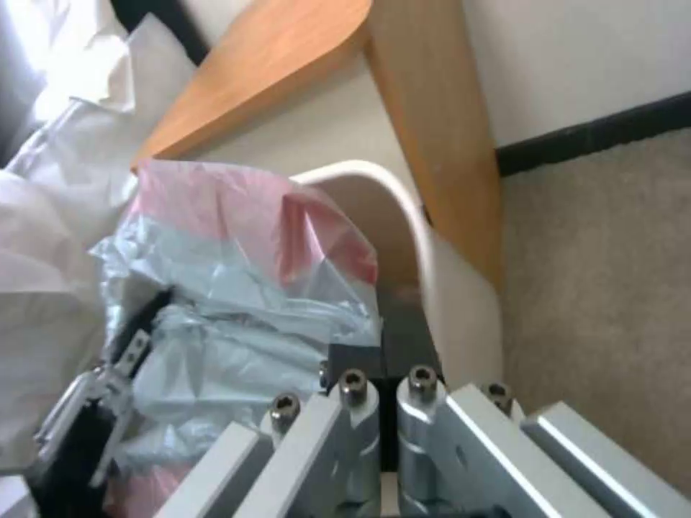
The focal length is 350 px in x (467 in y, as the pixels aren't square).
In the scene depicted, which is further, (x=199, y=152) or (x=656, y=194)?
(x=656, y=194)

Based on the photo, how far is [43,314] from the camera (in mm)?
384

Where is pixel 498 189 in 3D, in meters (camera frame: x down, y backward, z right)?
(-0.105, -0.705, 0.303)

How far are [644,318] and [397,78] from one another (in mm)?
445

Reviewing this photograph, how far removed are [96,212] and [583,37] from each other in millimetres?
772

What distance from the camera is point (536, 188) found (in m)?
0.67

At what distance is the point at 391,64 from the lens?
1.037 ft

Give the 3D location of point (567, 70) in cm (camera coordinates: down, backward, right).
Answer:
(-23.8, -58.2, 36.7)

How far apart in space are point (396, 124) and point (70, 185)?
470mm

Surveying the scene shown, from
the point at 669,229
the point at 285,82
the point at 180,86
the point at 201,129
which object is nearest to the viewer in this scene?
the point at 285,82

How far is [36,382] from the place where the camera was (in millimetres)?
392

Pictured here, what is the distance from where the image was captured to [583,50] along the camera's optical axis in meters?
0.56

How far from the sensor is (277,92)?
1.048ft

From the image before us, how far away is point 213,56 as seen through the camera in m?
0.58

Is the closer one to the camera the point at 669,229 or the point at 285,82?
the point at 285,82

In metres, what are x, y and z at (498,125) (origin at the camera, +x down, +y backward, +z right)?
(-0.195, -0.678, 0.292)

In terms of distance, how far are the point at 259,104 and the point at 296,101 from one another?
0.117 ft

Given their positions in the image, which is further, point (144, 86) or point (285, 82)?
point (144, 86)

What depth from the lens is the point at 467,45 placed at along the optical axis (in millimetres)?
587

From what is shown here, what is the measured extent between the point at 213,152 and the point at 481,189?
1.392 feet

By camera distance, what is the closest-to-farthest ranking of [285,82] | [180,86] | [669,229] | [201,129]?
[285,82] < [201,129] < [669,229] < [180,86]

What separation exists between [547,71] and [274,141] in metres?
0.49

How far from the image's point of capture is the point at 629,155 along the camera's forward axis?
23.65 inches
